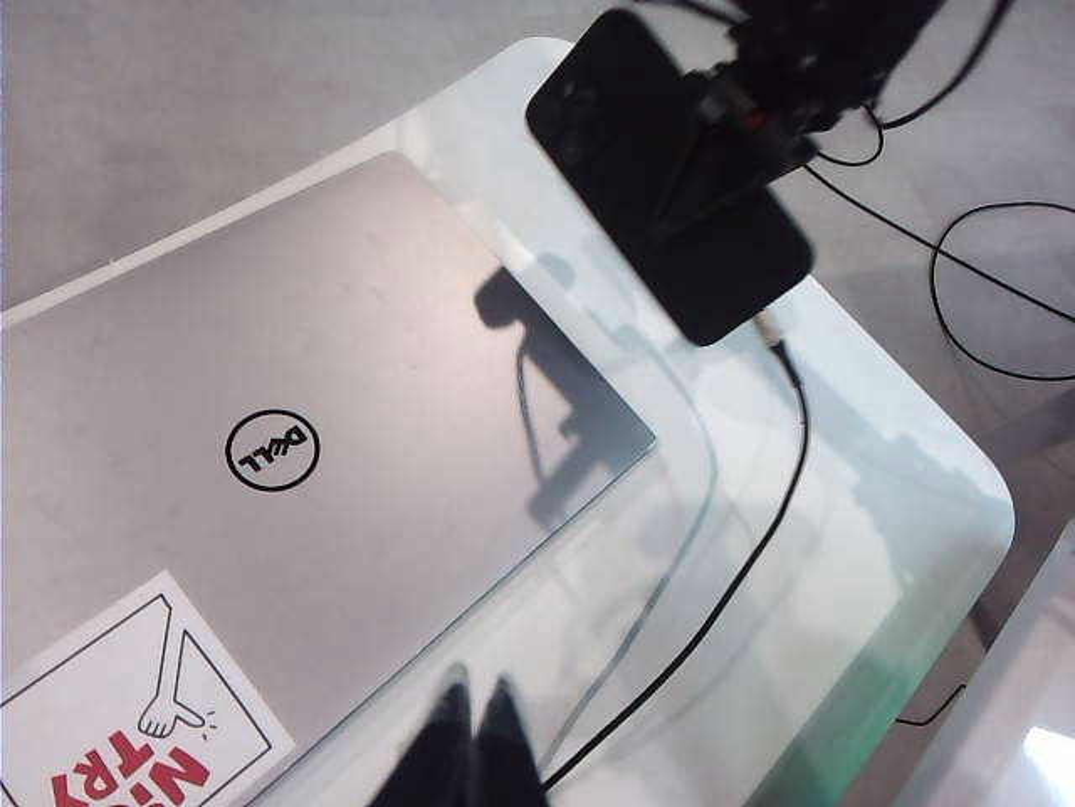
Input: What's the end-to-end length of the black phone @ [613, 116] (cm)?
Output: Approximately 16.8 centimeters.
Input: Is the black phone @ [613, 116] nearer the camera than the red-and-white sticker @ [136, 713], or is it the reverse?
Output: The red-and-white sticker.
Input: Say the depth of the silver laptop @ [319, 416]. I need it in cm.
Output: Approximately 36.4 centimeters.
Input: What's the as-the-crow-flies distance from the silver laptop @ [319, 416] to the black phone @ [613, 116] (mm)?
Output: Approximately 213 millimeters.
